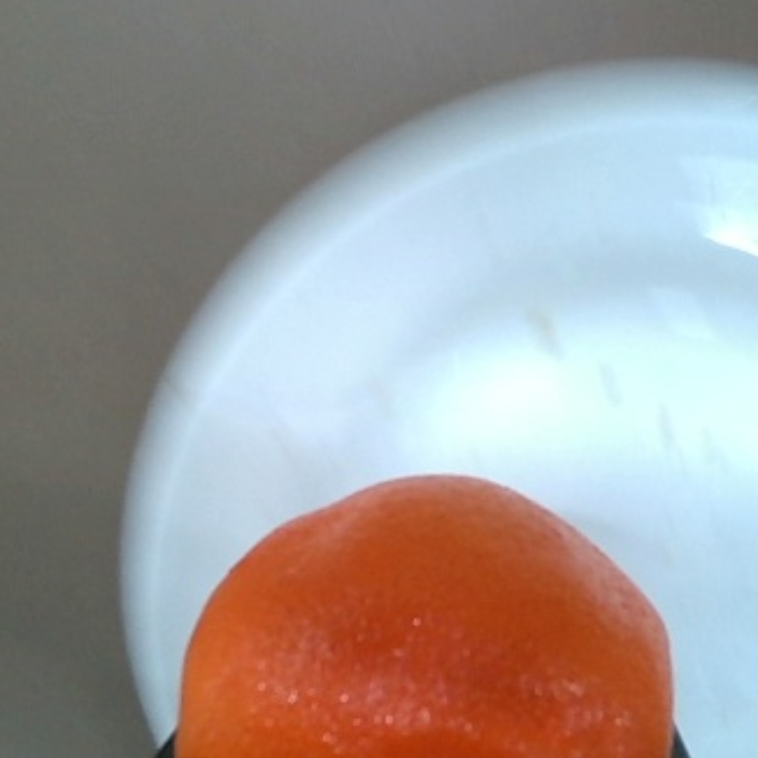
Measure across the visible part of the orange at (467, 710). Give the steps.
Actual span ≈ 6.7 cm
Edges: (182, 710), (670, 710)
Span in pixels = 670 - 182 = 488 px
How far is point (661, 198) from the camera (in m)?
0.211
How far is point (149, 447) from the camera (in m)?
0.224
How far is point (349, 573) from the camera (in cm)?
12.3
